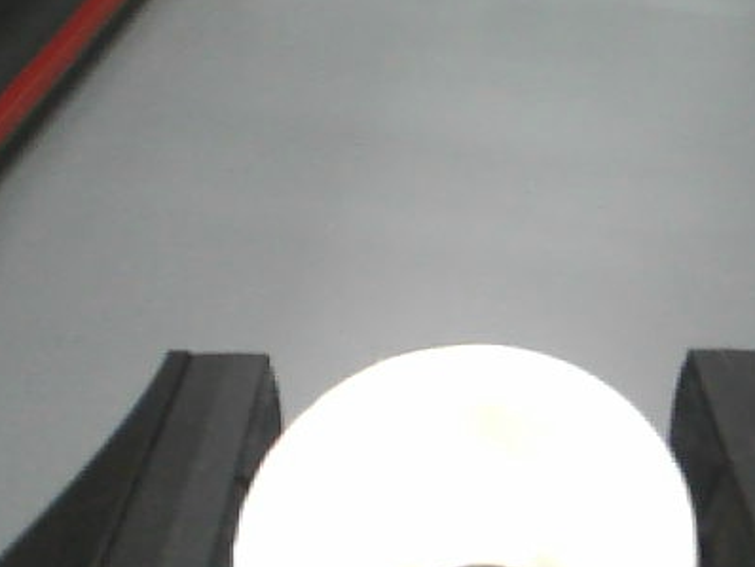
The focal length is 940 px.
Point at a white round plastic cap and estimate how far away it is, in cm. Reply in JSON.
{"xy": [458, 457], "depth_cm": 13.8}
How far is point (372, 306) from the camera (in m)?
1.562
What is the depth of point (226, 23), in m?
2.158
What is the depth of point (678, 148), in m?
1.947
